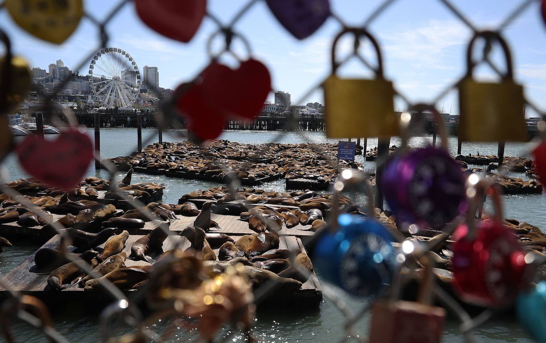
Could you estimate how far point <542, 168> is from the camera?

roughly 16.4 inches

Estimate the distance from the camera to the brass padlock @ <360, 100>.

roughly 15.8 inches

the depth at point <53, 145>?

roughly 15.5 inches

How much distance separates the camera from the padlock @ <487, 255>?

roughly 15.0 inches

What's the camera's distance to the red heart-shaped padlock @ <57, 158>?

roughly 15.4 inches

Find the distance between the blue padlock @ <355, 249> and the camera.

roughly 15.2 inches

